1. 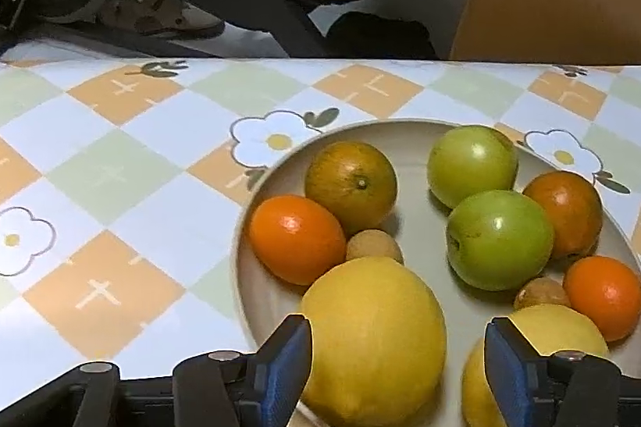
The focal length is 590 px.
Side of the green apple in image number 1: right.
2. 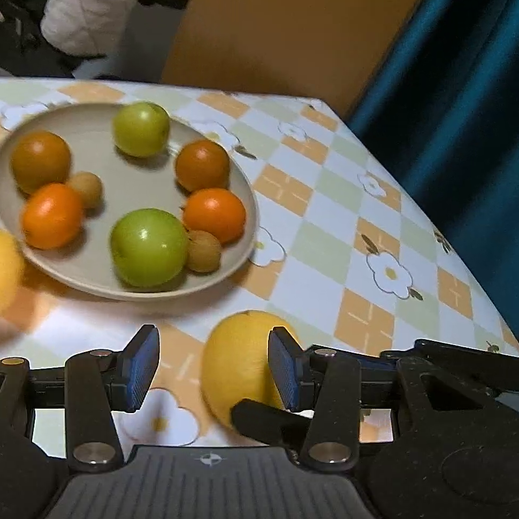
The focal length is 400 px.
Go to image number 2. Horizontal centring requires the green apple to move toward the right.
